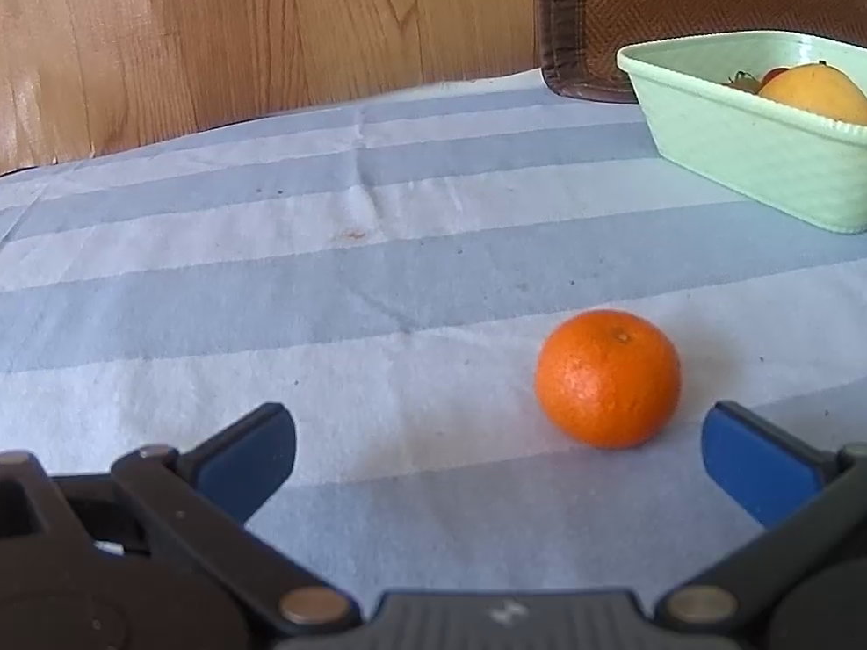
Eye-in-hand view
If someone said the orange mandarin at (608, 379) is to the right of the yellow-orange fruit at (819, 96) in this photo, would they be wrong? yes
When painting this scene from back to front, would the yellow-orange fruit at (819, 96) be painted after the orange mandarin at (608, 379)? no
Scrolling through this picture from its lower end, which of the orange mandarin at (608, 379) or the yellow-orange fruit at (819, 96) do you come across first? the orange mandarin
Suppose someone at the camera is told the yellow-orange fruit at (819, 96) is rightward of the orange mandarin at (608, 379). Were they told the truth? yes
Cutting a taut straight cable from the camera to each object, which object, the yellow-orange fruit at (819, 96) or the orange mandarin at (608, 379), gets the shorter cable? the orange mandarin
